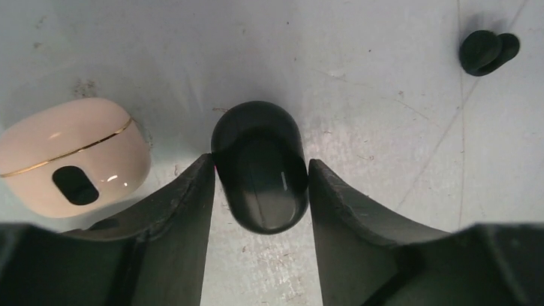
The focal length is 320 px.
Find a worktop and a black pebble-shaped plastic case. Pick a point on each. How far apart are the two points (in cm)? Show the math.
Worktop: at (367, 13), depth ≈ 14.2 cm
Black pebble-shaped plastic case: at (256, 134), depth ≈ 12.9 cm
Difference in the image plane ≈ 7.2 cm
Depth difference = 14.2 - 12.9 = 1.3 cm
Distance = sqrt(difference in the image plane^2 + depth difference^2) = sqrt(7.2^2 + 1.3^2) = 7.3 cm
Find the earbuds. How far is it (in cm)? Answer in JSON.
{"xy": [481, 51], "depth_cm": 15.0}
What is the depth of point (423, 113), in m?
0.167
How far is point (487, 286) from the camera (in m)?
0.038
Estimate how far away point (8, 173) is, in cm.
11.9
